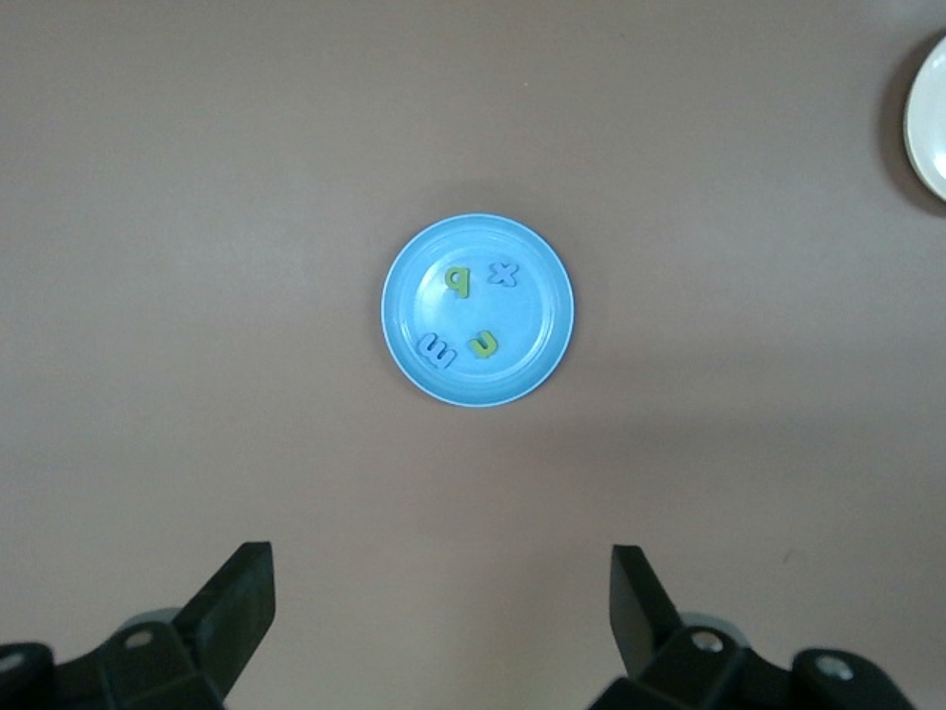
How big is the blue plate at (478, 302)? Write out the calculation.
Real size: about 19.8 cm
Opposite edges: (477, 215), (477, 406)
Apparent size = 406 - 215 = 191 px
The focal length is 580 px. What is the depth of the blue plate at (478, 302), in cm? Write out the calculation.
Distance = focal length * real size / apparent size = 580 * 19.8 / 191 = 60.1 cm
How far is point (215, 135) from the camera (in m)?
0.595
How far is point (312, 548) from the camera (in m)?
0.647
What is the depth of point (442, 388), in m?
0.613
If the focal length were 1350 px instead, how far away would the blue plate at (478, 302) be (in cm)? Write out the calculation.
Distance = focal length * real size / apparent size = 1350 * 19.8 / 191 = 139.9 cm
